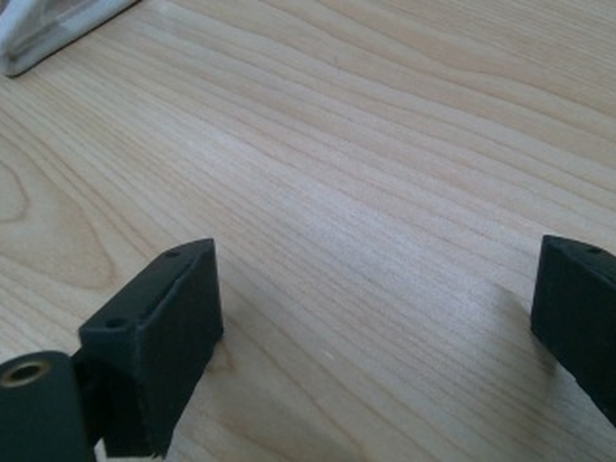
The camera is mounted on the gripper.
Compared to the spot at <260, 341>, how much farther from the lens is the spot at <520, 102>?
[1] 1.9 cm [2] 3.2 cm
[2]
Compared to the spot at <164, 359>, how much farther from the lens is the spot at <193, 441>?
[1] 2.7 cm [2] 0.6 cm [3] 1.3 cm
[1]
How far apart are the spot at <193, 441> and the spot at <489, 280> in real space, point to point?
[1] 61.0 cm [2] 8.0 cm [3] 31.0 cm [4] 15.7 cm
[2]
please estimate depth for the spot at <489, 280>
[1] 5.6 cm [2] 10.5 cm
[2]
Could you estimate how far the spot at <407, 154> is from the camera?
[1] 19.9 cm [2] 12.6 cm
[2]
